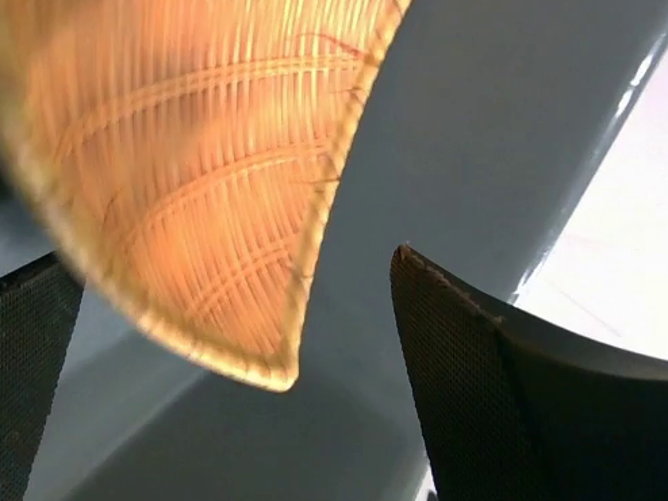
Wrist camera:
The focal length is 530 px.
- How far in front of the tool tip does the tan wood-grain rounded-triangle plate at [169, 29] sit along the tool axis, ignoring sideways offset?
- 5.0 centimeters.
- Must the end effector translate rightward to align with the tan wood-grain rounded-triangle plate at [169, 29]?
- No.
